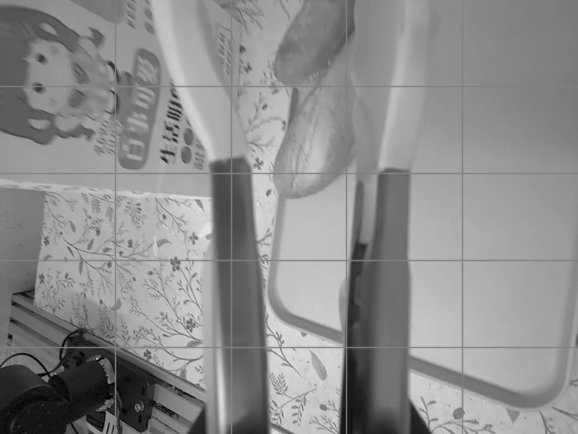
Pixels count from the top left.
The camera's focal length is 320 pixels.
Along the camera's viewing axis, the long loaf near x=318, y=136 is 284mm out.
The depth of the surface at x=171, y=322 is 451mm.
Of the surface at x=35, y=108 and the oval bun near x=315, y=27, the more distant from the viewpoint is the oval bun near x=315, y=27.
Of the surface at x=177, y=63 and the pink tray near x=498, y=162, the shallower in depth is the surface at x=177, y=63.
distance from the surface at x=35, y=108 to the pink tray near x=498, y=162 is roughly 341mm
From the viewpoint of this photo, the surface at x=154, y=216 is 473mm away.
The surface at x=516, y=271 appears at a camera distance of 249mm.
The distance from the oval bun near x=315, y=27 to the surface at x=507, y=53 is 167mm.
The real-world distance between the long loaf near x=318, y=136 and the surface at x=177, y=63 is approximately 231mm.
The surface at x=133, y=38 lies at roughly 258mm from the camera.
